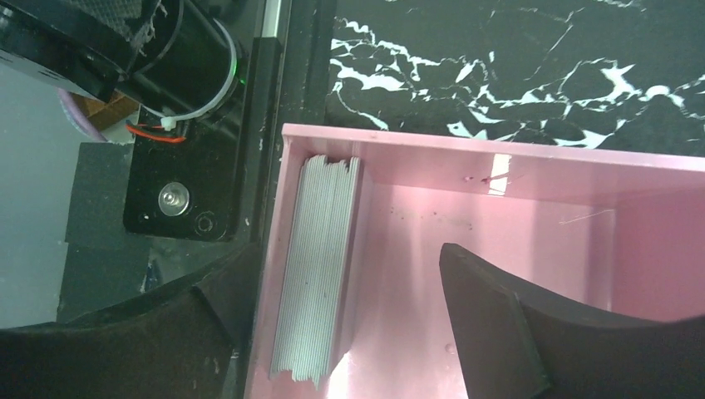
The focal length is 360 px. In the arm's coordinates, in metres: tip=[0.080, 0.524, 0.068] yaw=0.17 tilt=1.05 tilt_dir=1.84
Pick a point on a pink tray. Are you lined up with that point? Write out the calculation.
Pink tray: pixel (581, 218)
Where the gripper would land if it went straight down: (334, 245)
Error right in the picture ≈ 0.115 m
Error up in the picture ≈ 0.014 m
Picture right, in the arm's axes = (cos(yaw), sin(yaw)) = (cos(0.17), sin(0.17)) = (0.986, 0.169)
Picture up, in the arm's axes = (-sin(yaw), cos(yaw)) = (-0.169, 0.986)
Move = error right × picture right + error up × picture up = 0.115 × (0.986, 0.169) + 0.014 × (-0.169, 0.986) = (0.111, 0.033) m
Goal = tip + move = (0.080, 0.524) + (0.111, 0.033) = (0.191, 0.557) m
Length of the move = √(0.111² + 0.033²) = 0.116 m
Lined up (within 0.02 m)? 0.116 ≥ 0.02, so no
